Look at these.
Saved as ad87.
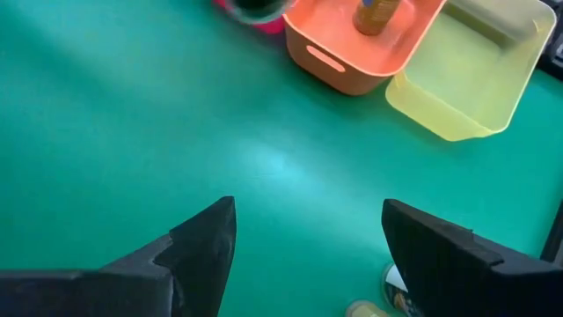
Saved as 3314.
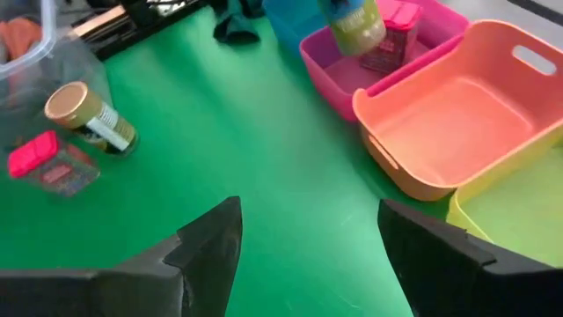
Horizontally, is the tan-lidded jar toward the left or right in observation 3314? Left.
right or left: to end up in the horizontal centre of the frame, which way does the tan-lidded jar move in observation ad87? Left.
